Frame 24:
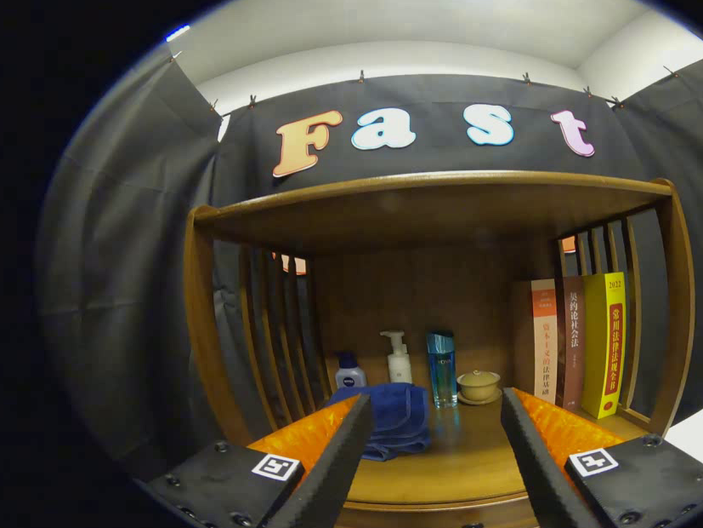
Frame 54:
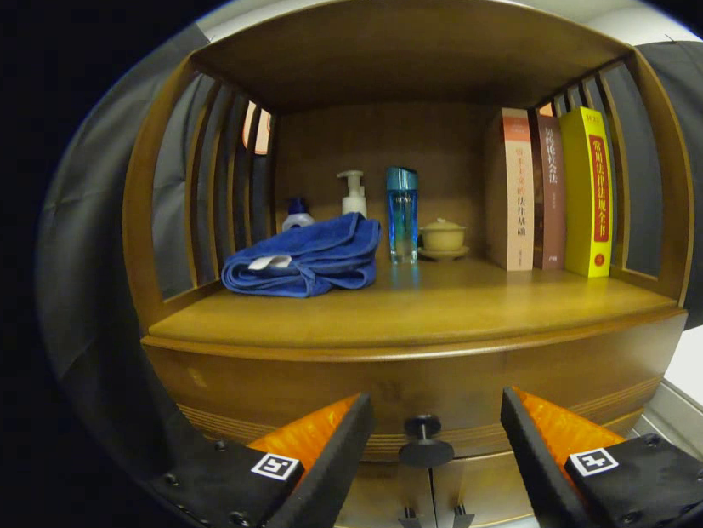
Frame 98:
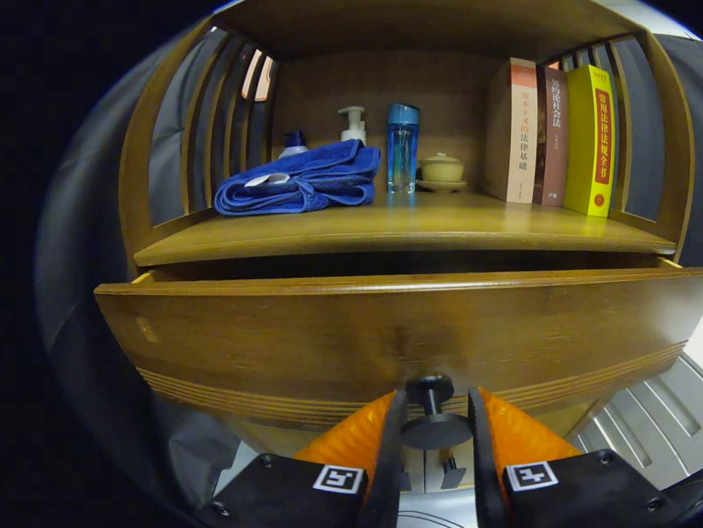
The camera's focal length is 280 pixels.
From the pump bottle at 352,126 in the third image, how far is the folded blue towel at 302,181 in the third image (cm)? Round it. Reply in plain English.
Measured in 3D, the distance from the pump bottle at 352,126 in the third image to the folded blue towel at 302,181 in the third image is 25 centimetres.
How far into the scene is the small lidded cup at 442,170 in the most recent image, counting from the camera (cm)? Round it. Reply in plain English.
The photo places the small lidded cup at 442,170 in the most recent image at a depth of 40 centimetres.
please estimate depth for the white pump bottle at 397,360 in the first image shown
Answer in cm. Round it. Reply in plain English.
Along the camera's viewing axis, the white pump bottle at 397,360 in the first image shown is 50 centimetres out.
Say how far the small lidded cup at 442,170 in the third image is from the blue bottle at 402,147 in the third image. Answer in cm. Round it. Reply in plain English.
The blue bottle at 402,147 in the third image lies at a distance from the small lidded cup at 442,170 in the third image of about 8 centimetres.
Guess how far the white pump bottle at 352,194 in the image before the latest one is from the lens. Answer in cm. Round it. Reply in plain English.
Looking through the camera, the white pump bottle at 352,194 in the image before the latest one is about 48 centimetres away.
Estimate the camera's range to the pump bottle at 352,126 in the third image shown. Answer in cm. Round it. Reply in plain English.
The range from the camera to the pump bottle at 352,126 in the third image shown is 43 centimetres.
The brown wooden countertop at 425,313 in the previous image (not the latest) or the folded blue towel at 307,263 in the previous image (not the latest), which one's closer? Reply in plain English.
Between the brown wooden countertop at 425,313 in the previous image (not the latest) and the folded blue towel at 307,263 in the previous image (not the latest), the nearer to the camera turns out to be the brown wooden countertop.
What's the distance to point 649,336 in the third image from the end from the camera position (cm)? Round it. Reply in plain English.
From the lens, point 649,336 in the third image from the end is about 51 centimetres away.
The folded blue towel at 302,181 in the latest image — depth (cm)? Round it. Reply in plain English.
The z-distance from the camera to the folded blue towel at 302,181 in the latest image is 26 centimetres.
